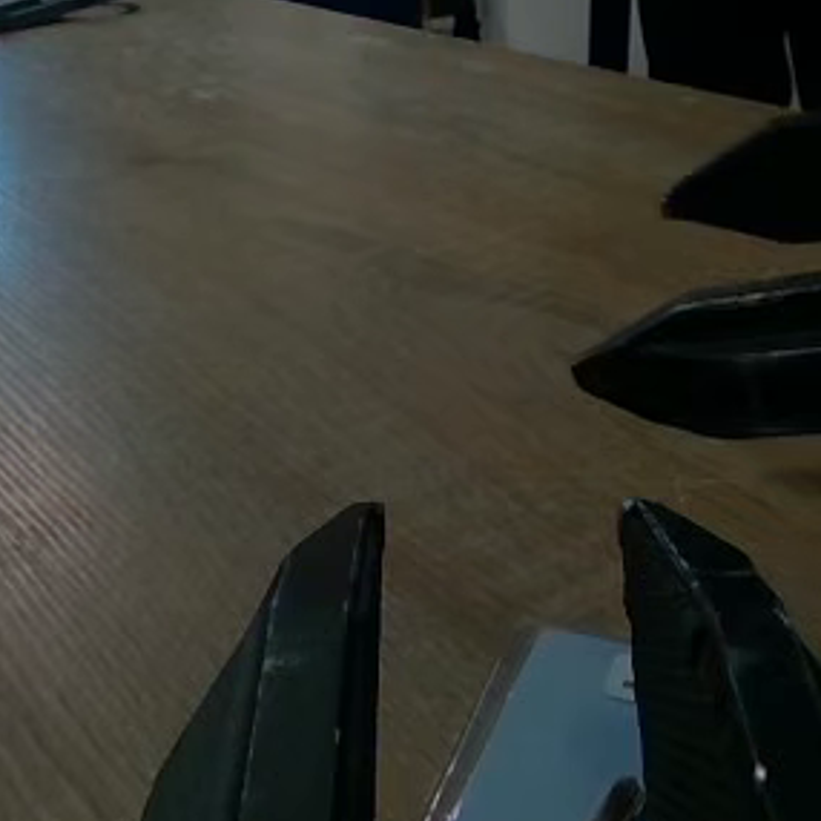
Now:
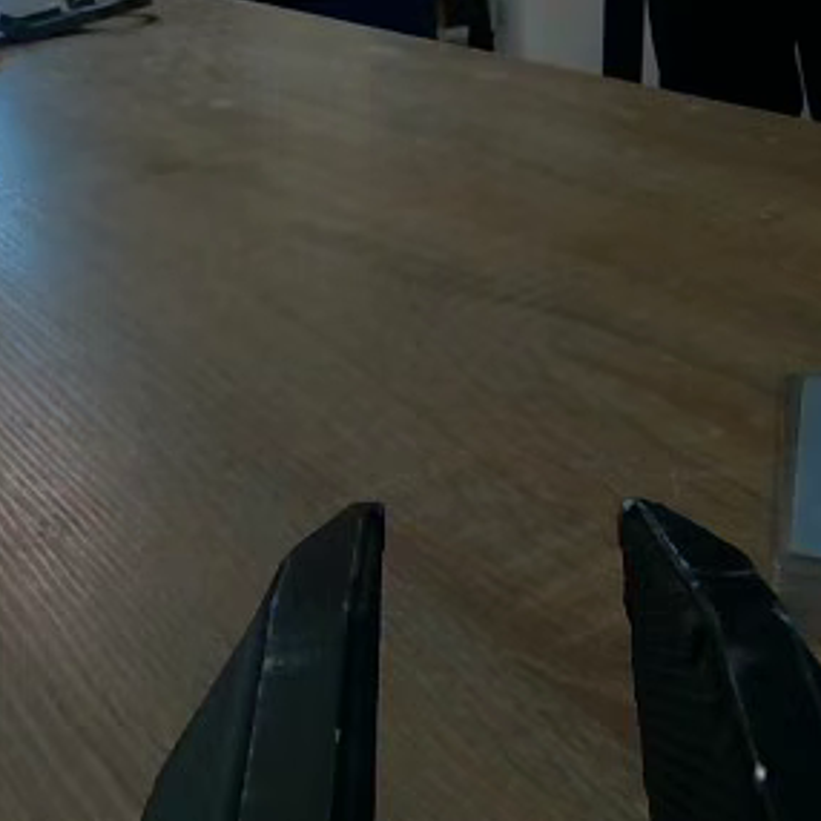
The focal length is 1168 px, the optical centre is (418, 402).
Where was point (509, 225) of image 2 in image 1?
[501, 220]
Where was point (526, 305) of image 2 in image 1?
[520, 304]
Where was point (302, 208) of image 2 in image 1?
[288, 202]
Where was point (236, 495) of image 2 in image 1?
[222, 505]
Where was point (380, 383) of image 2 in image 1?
[370, 385]
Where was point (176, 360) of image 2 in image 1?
[158, 362]
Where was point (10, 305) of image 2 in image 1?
out of view
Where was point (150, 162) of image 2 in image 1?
[132, 155]
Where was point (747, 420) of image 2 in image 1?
hidden
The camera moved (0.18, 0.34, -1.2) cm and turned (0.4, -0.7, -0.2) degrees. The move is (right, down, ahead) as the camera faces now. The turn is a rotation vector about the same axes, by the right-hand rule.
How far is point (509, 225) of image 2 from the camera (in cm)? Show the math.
Match in image 1: (501, 220)
Lens distortion: small
Corrected for the turn = (501, 220) rotated by (-0.4, 0.7, 0.2) degrees = (516, 228)
Shift in x = 516 - 509 = 7 px, too small to triangulate
Depth ≈ 45.8 cm
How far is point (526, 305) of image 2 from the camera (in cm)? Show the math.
Match in image 1: (520, 304)
Lens distortion: small
Corrected for the turn = (520, 304) rotated by (-0.4, 0.7, 0.2) degrees = (535, 312)
Shift in x = 535 - 526 = 9 px, too small to triangulate
Depth ≈ 38.9 cm
